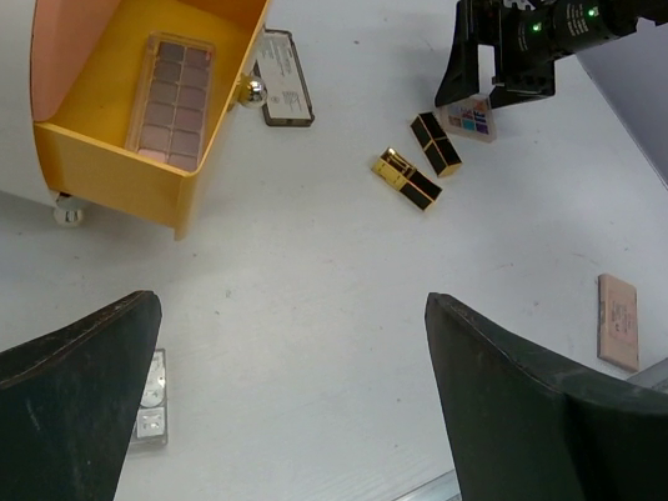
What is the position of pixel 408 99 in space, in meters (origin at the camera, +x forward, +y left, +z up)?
(0.601, -0.091, 0.184)

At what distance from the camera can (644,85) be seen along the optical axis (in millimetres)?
763

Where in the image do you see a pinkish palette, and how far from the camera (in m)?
[170,98], 0.349 m

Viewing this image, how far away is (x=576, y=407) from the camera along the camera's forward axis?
6.7cm

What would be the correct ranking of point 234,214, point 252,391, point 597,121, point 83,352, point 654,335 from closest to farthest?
point 83,352, point 252,391, point 234,214, point 654,335, point 597,121

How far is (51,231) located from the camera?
386mm

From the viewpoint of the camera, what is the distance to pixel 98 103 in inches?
13.17

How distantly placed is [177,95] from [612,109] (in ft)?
2.201

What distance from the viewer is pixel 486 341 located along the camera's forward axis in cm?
10.2

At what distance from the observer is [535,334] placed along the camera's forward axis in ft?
1.702

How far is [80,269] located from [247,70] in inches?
8.09

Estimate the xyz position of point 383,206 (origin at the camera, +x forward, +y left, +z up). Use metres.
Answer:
(0.518, -0.052, 0.046)

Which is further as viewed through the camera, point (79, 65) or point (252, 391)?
point (252, 391)

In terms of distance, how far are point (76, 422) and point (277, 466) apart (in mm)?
309

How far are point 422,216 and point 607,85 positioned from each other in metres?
0.501

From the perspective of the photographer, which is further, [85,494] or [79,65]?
[79,65]

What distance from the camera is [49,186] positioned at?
284mm

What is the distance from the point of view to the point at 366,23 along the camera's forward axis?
2.081 ft
